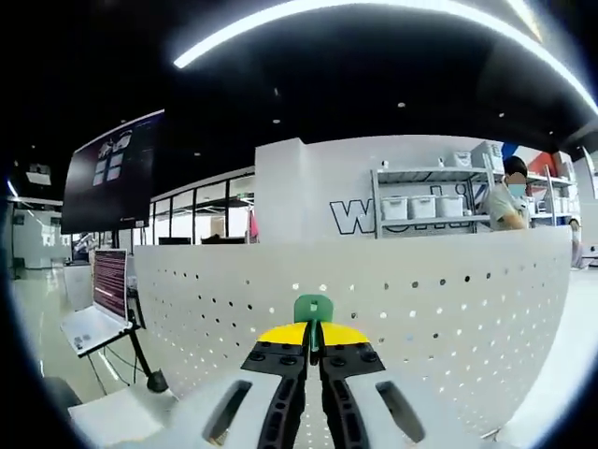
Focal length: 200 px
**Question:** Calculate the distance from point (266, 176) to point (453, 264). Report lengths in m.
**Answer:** roughly 2.87 m

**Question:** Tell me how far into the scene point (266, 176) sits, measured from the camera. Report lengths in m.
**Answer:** roughly 2.78 m

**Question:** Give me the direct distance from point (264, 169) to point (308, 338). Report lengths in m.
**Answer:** roughly 2.94 m

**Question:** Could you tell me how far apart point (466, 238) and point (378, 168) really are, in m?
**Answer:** roughly 2.04 m

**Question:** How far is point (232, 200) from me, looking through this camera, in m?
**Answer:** roughly 3.73 m

